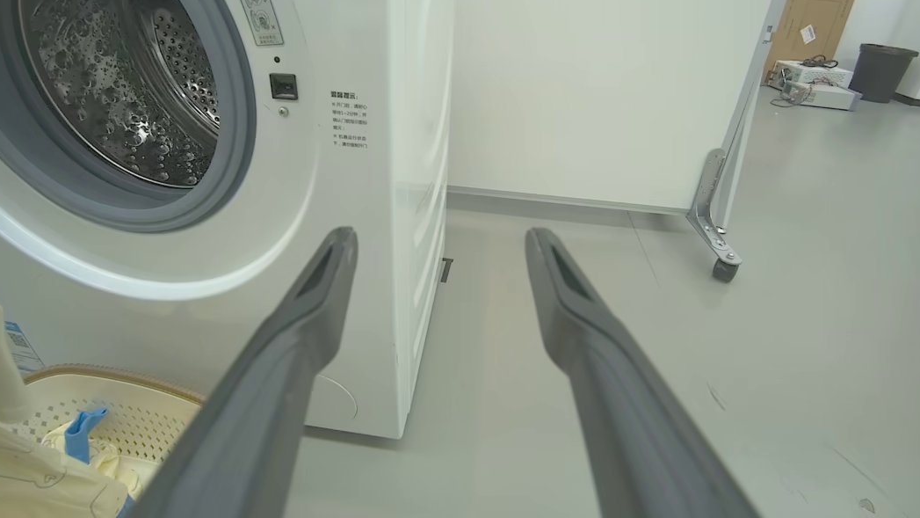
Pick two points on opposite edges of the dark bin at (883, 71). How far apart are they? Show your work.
Actual size: about 27.0 cm
Edges: (875, 101), (890, 47)
Size in the image = sqrt((890 - 875)^2 + (101 - 47)^2) = 56 px
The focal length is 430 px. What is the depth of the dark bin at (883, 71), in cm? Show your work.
Depth = focal length * actual size / size in the image = 430 * 27.0 / 56 = 207.3 cm
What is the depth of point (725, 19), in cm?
77.5
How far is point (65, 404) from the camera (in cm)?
48.4
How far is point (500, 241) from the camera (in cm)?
100.3
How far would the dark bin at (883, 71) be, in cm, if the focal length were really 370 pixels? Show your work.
Depth = focal length * actual size / size in the image = 370 * 27.0 / 56 = 178.4 cm
